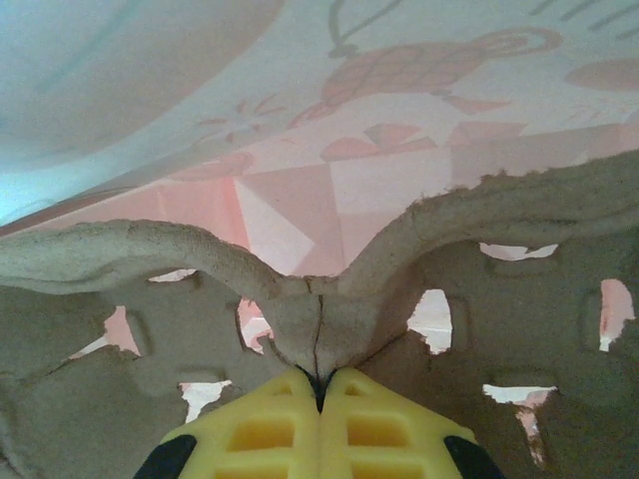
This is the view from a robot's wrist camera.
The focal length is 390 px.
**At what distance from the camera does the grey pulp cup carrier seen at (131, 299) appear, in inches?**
4.6 in

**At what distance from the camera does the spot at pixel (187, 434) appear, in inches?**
2.5 in

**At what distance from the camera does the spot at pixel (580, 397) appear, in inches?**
4.0 in

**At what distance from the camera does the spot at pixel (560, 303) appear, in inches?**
3.9 in

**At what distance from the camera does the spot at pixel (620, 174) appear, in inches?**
2.8 in

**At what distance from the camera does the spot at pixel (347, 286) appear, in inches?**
3.3 in

